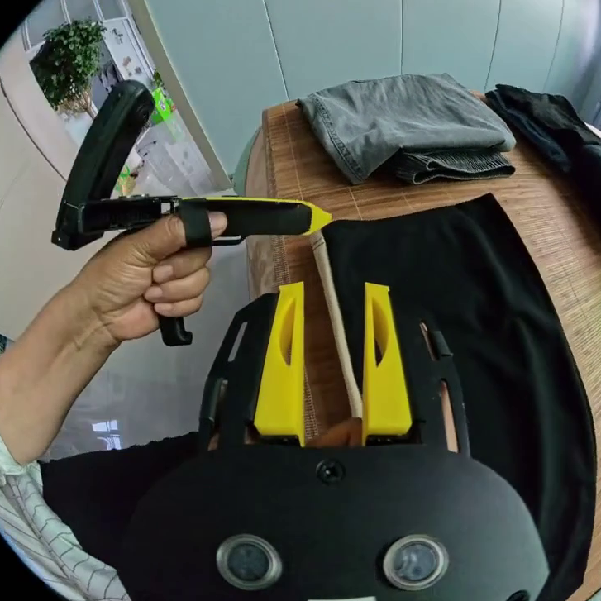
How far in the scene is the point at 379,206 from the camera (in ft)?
1.03

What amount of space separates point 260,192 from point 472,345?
435 mm

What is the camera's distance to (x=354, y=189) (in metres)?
0.34

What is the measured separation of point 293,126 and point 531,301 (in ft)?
1.82

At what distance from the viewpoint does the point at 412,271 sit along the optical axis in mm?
254

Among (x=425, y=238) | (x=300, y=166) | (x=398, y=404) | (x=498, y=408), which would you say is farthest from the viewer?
(x=300, y=166)

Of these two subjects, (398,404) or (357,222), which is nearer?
(398,404)

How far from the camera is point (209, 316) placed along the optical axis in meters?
1.20

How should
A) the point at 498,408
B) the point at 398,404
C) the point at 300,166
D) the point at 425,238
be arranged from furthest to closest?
the point at 300,166, the point at 425,238, the point at 498,408, the point at 398,404

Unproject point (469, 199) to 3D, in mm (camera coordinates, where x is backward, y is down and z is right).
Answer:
(-290, -169, 275)

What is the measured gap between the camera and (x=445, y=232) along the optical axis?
26.6 cm

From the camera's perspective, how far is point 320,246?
0.900 feet

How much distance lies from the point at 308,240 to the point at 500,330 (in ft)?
0.90

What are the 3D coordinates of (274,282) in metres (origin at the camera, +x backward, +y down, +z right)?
(-0.311, -0.024, -0.035)

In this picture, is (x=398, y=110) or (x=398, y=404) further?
(x=398, y=110)

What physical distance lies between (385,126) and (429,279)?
0.30m

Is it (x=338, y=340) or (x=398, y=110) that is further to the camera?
(x=398, y=110)

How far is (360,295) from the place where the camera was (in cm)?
25.1

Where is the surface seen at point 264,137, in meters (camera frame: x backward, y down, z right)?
(-0.448, -0.368, -0.093)

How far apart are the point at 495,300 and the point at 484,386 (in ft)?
0.35

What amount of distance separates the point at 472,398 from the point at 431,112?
1.720ft

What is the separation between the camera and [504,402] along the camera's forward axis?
0.567ft

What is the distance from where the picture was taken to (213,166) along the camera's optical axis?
4.433 ft
